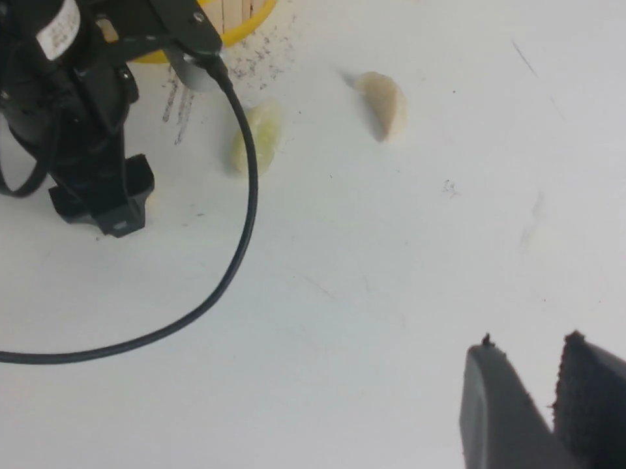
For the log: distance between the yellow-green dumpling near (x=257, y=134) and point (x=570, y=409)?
347 millimeters
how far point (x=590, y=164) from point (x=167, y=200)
327 millimeters
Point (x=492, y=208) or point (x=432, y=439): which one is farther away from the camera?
Point (x=492, y=208)
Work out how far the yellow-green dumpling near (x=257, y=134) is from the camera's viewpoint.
425 millimeters
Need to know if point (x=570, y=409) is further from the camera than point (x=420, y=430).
Nope
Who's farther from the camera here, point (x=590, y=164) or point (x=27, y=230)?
Point (x=590, y=164)
